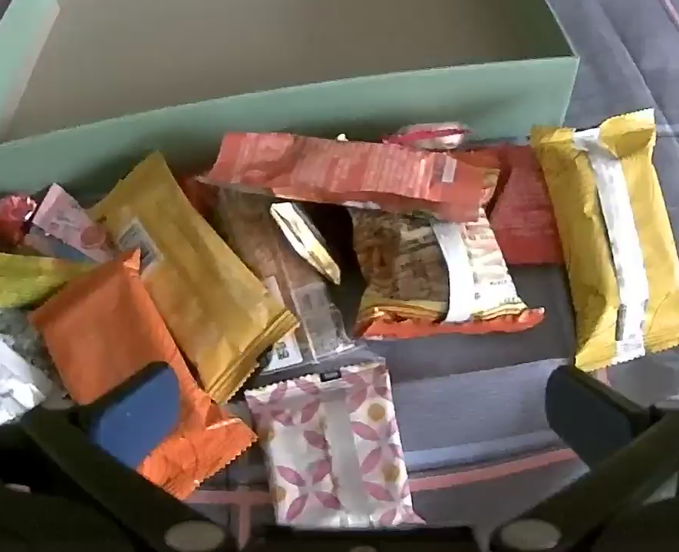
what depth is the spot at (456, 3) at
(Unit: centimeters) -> 36.7 cm
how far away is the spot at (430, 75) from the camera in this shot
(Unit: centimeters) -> 26.3 cm
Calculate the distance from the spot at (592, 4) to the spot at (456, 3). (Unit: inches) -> 4.1 in
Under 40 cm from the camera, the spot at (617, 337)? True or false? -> True
